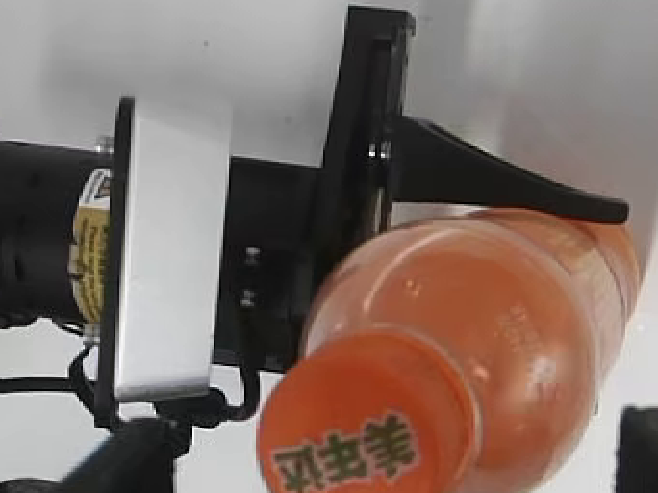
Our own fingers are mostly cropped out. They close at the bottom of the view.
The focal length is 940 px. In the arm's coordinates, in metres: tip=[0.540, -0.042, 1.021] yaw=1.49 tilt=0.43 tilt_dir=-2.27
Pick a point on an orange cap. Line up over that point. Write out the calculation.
Orange cap: at (370, 428)
Spot straight below the gripper: (425, 452)
Gap right in the image ≈ -0.008 m
Gap up in the image ≈ 0.002 m
Image right, in the arm's axes = (cos(yaw), sin(yaw)) = (cos(1.49), sin(1.49)) = (0.081, 0.997)
Image up, in the arm's axes = (-sin(yaw), cos(yaw)) = (-0.997, 0.081)
Move = gap right × image right + gap up × image up = -0.008 × (0.081, 0.997) + 0.002 × (-0.997, 0.081) = (-0.003, -0.008) m
Target = tip + move = (0.540, -0.042) + (-0.003, -0.008) = (0.537, -0.050) m
Distance to move = √((-0.003)² + (-0.008)²) = 0.009 m
Lined up before moving (within 0.02 m)? 0.009 < 0.02, so yes
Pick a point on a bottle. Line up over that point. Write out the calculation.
Bottle: at (464, 339)
Spot straight below the gripper: (425, 452)
Gap right in the image ≈ -0.002 m
Gap up in the image ≈ 0.009 m
Image right, in the arm's axes = (cos(yaw), sin(yaw)) = (cos(1.49), sin(1.49)) = (0.081, 0.997)
Image up, in the arm's axes = (-sin(yaw), cos(yaw)) = (-0.997, 0.081)
Move = gap right × image right + gap up × image up = -0.002 × (0.081, 0.997) + 0.009 × (-0.997, 0.081) = (-0.009, -0.001) m
Target = tip + move = (0.540, -0.042) + (-0.009, -0.001) = (0.531, -0.043) m
Distance to move = √((-0.009)² + (-0.001)²) = 0.009 m
Lined up before moving (within 0.02 m)? 0.009 < 0.02, so yes
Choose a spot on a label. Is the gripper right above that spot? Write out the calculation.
Label: at (91, 220)
Spot straight below the gripper: (425, 452)
Gap right in the image ≈ -0.141 m
Gap up in the image ≈ 0.014 m
Image right, in the arm's axes = (cos(yaw), sin(yaw)) = (cos(1.49), sin(1.49)) = (0.081, 0.997)
Image up, in the arm's axes = (-sin(yaw), cos(yaw)) = (-0.997, 0.081)
Move = gap right × image right + gap up × image up = -0.141 × (0.081, 0.997) + 0.014 × (-0.997, 0.081) = (-0.025, -0.139) m
Target = tip + move = (0.540, -0.042) + (-0.025, -0.139) = (0.515, -0.181) m
Distance to move = √((-0.025)² + (-0.139)²) = 0.141 m
Lined up (within 0.02 m)? 0.141 ≥ 0.02, so no
